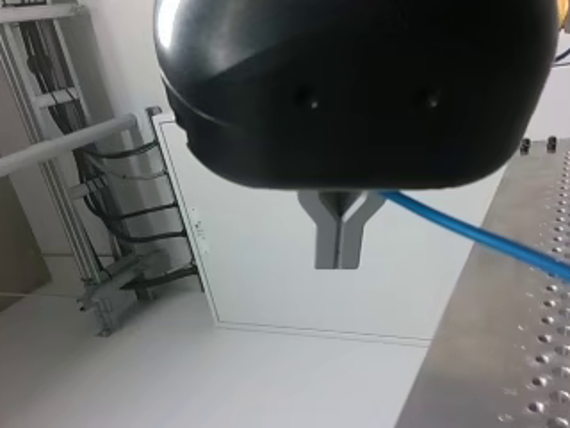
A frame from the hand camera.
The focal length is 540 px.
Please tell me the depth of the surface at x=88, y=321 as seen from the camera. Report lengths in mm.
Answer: 2030 mm
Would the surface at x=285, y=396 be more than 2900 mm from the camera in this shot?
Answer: No
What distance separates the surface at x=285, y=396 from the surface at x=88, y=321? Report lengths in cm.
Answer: 99 cm
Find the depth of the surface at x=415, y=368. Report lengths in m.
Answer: 1.37 m
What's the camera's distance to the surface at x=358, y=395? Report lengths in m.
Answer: 1.31 m
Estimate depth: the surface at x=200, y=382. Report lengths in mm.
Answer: 1513 mm
